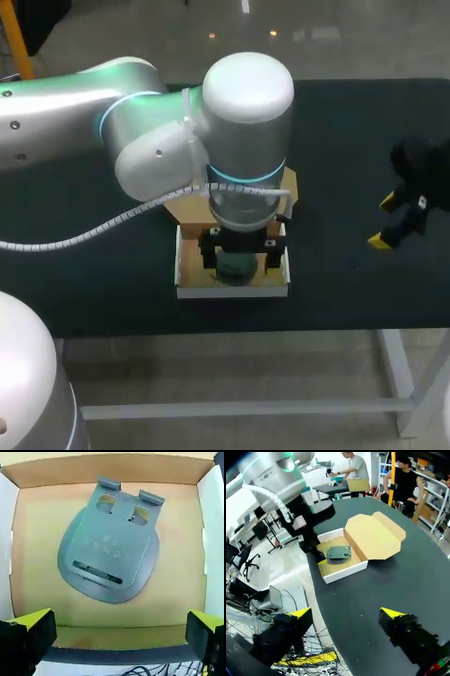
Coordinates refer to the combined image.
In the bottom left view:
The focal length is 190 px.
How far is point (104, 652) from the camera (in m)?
0.155
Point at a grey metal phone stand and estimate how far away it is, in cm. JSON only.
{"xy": [107, 550], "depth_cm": 14.5}
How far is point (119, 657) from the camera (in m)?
0.155
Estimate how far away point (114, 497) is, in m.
0.151
